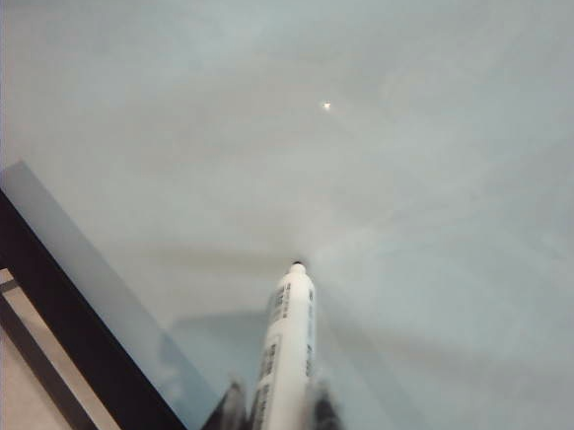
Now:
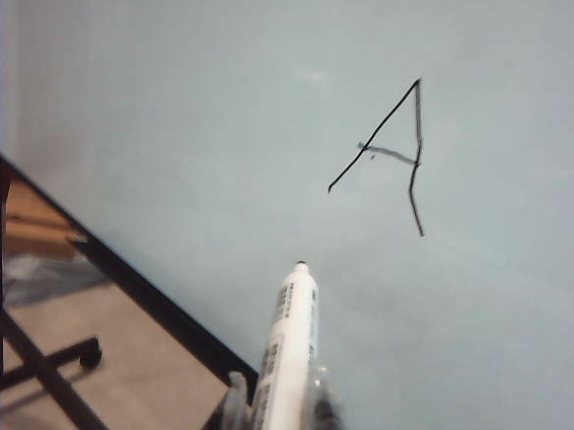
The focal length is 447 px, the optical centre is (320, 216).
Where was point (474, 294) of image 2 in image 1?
out of view
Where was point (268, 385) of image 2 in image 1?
on the gripper
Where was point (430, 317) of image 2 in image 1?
out of view
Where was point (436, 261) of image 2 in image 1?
out of view
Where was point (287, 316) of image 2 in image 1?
moved
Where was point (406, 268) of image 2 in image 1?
out of view
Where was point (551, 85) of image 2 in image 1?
out of view
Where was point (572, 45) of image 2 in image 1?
out of view
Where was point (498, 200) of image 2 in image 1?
out of view
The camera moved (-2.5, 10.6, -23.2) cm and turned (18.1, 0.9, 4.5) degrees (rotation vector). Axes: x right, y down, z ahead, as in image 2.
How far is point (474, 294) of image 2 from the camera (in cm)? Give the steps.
Match in image 1: out of view, so can't triangulate
Depth by eye ≈ 34.5 cm
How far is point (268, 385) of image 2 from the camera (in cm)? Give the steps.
Match in image 1: it moves with the camera, so can't triangulate
Depth by eye ≈ 10.3 cm
